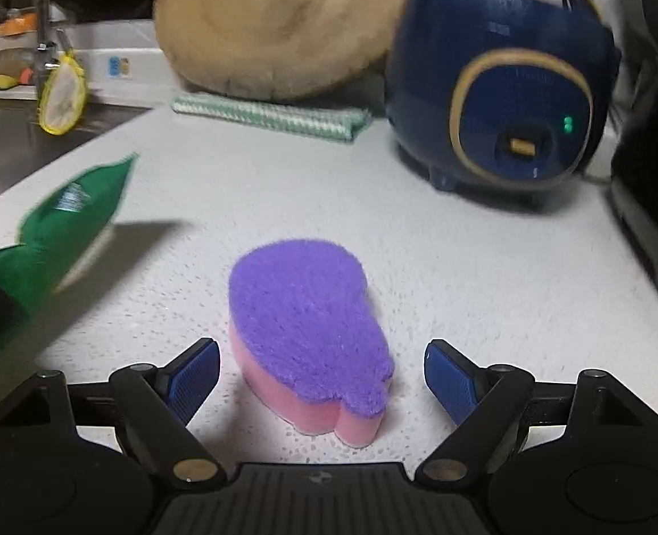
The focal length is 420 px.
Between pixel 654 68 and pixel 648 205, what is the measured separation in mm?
157

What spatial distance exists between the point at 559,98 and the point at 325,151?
0.766 feet

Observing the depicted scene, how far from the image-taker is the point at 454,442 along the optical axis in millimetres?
67

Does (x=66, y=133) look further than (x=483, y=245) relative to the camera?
Yes

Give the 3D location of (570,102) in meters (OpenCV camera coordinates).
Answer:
(0.182, -0.120, 0.263)

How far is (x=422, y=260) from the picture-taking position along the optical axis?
282 millimetres

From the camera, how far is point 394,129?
0.383 metres

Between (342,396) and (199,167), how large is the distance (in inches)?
10.99

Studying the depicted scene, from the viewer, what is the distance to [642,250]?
33.0 cm

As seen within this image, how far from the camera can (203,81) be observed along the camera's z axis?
0.513 meters

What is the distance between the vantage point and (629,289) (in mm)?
278

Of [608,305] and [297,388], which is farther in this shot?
[608,305]

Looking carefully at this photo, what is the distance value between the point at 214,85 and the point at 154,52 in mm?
178

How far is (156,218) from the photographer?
0.293 m

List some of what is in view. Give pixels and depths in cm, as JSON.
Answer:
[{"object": "purple sponge", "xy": [309, 327], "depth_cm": 15.5}]

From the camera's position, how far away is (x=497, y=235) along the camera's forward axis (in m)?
0.321

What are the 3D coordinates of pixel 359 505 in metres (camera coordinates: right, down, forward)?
(0.004, 0.033, 0.052)

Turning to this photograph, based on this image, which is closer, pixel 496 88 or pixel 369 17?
pixel 496 88
